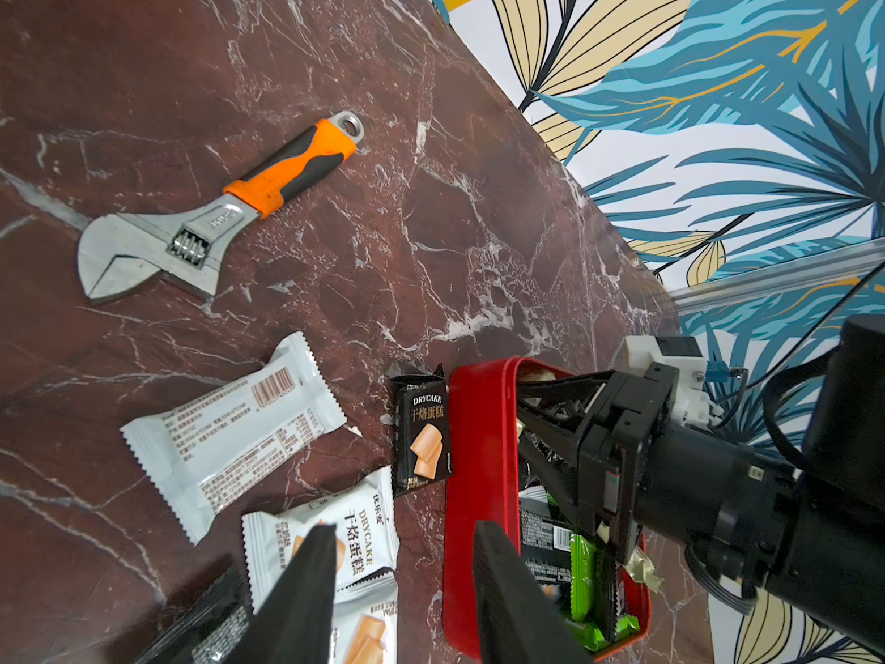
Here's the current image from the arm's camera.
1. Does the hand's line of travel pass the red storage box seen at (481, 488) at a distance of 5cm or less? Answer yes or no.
No.
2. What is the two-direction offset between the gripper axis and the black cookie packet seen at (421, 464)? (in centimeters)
1.2cm to the right, 10.1cm down.
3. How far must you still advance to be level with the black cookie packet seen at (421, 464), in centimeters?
12.0cm.
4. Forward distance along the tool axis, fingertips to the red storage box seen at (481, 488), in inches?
4.6in.
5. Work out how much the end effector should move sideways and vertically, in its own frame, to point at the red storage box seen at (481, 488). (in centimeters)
5.2cm to the right, 11.7cm down.
